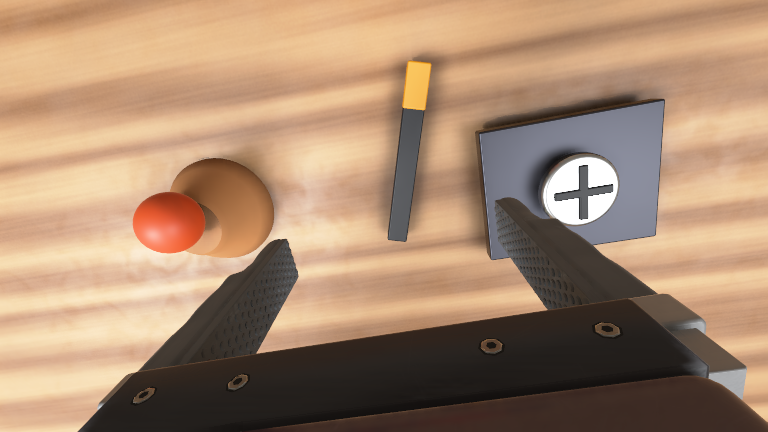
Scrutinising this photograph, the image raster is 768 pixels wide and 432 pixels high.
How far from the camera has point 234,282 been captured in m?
0.143

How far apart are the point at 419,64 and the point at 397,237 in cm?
16.3

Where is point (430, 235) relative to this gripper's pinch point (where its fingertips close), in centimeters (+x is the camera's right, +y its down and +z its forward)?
(4.6, 0.8, 18.8)

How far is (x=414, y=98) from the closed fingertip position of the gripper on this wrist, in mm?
171

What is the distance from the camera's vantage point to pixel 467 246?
0.376m

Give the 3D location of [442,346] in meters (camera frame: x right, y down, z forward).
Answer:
(0.011, 0.025, 0.067)

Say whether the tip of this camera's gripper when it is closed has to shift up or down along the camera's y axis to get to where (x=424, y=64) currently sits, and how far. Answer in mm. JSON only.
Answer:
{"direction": "up", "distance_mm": 144}

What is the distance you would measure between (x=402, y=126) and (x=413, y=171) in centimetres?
4.3

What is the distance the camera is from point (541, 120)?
309 millimetres

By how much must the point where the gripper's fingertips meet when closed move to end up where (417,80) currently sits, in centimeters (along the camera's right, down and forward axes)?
(2.5, -13.1, 11.7)

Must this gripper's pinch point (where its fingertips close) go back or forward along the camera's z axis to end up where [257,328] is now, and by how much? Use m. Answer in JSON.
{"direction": "back", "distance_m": 0.047}

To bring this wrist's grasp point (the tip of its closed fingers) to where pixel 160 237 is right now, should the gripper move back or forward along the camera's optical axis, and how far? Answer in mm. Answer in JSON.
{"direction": "forward", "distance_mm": 81}

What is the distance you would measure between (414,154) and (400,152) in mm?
13

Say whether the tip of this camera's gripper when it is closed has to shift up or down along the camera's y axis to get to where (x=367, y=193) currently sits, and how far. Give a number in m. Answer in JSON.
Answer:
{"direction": "up", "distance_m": 0.036}

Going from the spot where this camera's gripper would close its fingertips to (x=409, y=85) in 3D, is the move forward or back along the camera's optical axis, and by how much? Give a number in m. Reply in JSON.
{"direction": "forward", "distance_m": 0.119}

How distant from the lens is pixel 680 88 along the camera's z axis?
0.318 m

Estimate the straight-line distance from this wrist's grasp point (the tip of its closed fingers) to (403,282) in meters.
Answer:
0.218

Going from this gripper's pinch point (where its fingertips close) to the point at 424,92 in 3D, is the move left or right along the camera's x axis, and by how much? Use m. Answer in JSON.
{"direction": "right", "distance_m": 0.032}

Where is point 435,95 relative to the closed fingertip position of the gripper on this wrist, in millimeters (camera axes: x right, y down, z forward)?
(45, -127, 142)

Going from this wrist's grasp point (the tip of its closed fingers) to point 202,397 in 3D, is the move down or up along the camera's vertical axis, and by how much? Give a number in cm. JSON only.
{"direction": "down", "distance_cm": 2.3}
